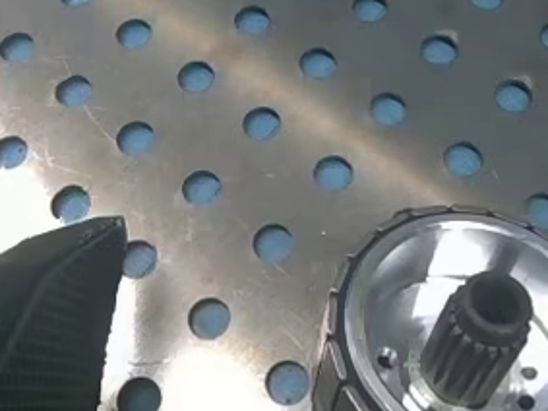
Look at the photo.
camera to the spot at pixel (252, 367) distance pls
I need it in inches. 4.6 in
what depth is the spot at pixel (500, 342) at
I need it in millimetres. 85 mm
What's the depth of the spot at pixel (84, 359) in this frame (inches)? 3.5 in
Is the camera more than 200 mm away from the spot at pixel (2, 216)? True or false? false
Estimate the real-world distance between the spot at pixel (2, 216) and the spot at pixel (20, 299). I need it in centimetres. 5.8 cm
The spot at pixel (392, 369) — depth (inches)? 3.6 in
